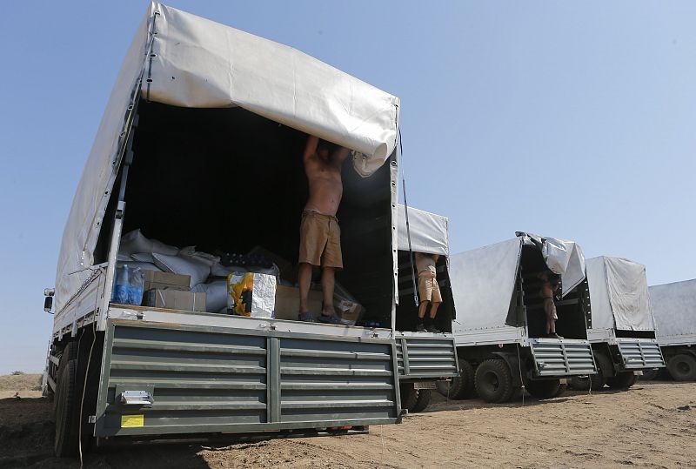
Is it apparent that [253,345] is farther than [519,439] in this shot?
No

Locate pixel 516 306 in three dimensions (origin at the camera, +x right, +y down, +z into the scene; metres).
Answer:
(3.27, 1.40, 9.95)

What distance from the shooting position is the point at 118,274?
3.36m

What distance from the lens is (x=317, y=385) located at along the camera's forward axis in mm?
3457

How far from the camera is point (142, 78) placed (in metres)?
3.11

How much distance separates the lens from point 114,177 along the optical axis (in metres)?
3.26

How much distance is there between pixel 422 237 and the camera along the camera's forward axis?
27.1 ft

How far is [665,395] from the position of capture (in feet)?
35.8

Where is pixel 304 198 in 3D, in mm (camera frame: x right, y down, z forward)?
(-486, -402, 5766)

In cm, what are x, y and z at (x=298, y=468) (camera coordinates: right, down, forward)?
(-43, 203, 444)

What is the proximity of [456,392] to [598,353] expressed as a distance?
3893mm

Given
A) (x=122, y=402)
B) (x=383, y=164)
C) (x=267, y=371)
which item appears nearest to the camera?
(x=122, y=402)

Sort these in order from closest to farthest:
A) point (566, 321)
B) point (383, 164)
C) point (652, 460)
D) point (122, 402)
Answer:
point (122, 402), point (383, 164), point (652, 460), point (566, 321)

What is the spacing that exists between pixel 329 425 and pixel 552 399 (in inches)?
333

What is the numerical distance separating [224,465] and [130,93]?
317 centimetres

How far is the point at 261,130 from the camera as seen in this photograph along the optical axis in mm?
5184

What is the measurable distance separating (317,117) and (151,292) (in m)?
1.73

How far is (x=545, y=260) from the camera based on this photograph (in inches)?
400

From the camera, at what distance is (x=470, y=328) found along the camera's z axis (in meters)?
10.5

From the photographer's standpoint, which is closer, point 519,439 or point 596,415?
point 519,439

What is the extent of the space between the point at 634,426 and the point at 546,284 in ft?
13.8

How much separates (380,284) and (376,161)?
121cm

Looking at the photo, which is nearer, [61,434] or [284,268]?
[61,434]
